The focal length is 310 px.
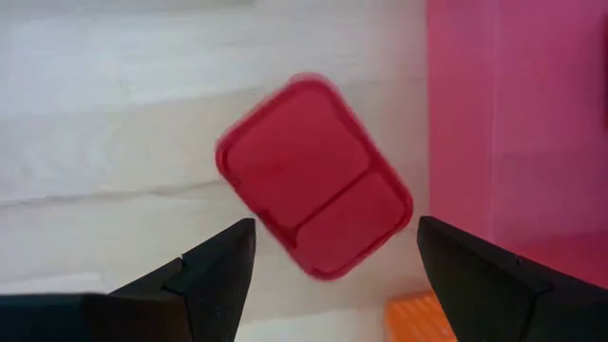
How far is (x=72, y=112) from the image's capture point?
164mm

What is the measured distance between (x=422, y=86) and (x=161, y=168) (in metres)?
0.157

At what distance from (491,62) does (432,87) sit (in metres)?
0.038

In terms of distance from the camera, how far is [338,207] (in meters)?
0.103

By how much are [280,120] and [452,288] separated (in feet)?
0.232

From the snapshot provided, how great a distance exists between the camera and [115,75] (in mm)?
162

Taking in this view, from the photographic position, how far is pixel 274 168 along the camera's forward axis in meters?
0.100

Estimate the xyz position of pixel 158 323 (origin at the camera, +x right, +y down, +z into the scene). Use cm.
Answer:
(-2.5, 2.5, 5.0)

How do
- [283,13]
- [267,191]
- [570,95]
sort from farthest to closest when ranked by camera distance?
1. [570,95]
2. [283,13]
3. [267,191]

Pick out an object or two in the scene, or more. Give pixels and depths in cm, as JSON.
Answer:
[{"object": "pink tray", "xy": [514, 113], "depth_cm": 18.5}]

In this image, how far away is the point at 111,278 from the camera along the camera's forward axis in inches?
7.19

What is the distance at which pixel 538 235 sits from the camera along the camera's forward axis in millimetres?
201

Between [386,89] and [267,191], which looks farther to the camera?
[386,89]

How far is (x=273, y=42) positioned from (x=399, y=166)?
0.102 m

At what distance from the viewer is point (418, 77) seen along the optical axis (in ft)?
0.581

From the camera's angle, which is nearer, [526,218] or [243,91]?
[243,91]

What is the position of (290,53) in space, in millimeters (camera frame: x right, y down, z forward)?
(-9, -66, 169)

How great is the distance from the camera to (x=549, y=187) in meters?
0.196
